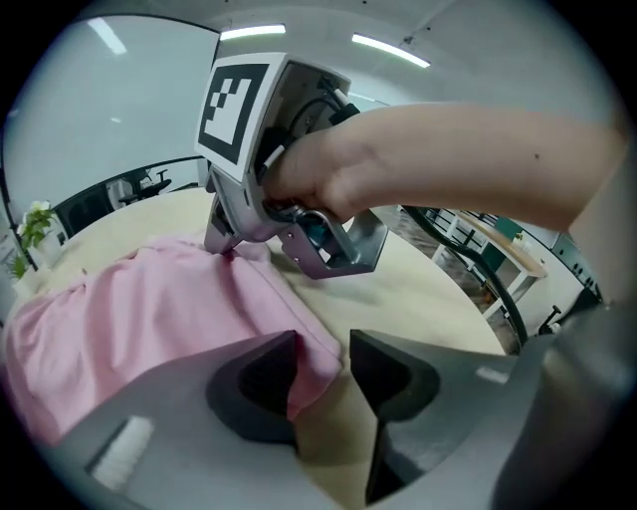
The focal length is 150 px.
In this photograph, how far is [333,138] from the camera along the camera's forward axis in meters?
0.083

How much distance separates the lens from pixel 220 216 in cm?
12.4

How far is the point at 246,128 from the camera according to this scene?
6.6 centimetres

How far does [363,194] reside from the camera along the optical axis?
0.097 metres

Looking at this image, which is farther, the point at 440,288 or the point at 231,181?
the point at 440,288

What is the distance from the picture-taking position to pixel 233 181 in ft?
0.296

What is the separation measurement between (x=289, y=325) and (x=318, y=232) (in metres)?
0.074

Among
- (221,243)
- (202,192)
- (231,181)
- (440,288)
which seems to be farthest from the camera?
(202,192)

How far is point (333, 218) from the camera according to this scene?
112 millimetres

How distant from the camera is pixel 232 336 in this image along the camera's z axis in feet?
0.297

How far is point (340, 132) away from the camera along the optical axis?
81 mm

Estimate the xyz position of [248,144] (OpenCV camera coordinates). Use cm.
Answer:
(-4.3, -6.7, 7.1)

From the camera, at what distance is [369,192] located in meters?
0.095

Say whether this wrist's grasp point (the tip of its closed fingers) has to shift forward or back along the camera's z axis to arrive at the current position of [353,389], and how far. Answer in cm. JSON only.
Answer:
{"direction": "back", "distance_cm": 2.7}

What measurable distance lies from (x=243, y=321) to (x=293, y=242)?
7.3 cm

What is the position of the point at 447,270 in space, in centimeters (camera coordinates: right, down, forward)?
(183.4, 17.5, 179.1)

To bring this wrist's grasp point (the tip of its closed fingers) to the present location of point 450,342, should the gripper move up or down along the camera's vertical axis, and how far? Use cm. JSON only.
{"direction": "down", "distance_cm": 3.5}

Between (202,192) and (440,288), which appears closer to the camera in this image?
(440,288)

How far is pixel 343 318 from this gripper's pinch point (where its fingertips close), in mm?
25

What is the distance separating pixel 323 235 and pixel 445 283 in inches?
8.56

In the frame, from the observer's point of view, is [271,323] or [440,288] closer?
[271,323]

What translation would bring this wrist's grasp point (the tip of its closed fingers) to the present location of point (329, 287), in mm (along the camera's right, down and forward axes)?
(2, -22, 50)

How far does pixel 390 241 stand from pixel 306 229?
21.8cm

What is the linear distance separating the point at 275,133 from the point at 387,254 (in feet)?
0.727

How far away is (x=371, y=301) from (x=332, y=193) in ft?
0.375

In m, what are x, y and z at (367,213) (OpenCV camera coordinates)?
(0.044, -0.042, 0.133)

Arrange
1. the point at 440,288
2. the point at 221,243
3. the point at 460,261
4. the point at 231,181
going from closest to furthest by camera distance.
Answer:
the point at 231,181, the point at 221,243, the point at 440,288, the point at 460,261
